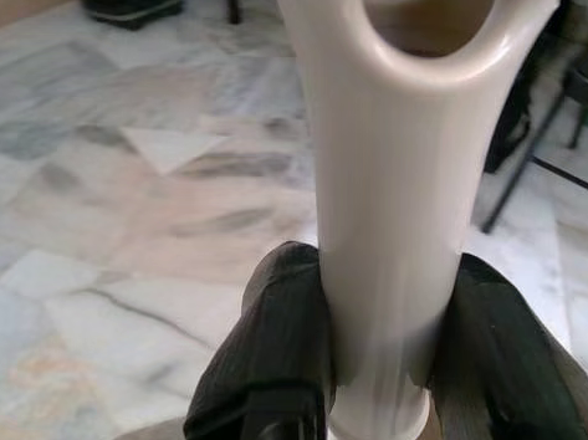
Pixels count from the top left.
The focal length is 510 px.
Compared to the point at x=88, y=388, how much farther from the lens is the point at x=274, y=221? (in centimeters) Leave out the unit.
21.4

depth from camera for the point at x=4, y=348
(in centimeters) Leave out the unit.
91.0

Distance, the point at x=454, y=215 to the point at x=209, y=377? (in centimeters) Leave out the unit.
5.3

Are the camera and the point at x=80, y=308 separated by more than 50 centimetres? True or false?
true

How far would I have to move to get from the point at x=16, y=209 to the point at x=274, y=221 in a straight line? (in centimeters) Leave out the unit.
56.0

Which is nearer to the camera, would you say: the point at x=16, y=209 or the point at x=209, y=377?
point at x=209, y=377

Tell me the distance from the viewpoint to the point at x=454, y=215. (in centimeters) Leave out the unit.
6.4

how far is it the point at x=88, y=388 to the point at x=4, y=348
(in centimeters) Leave out the unit.
18.4

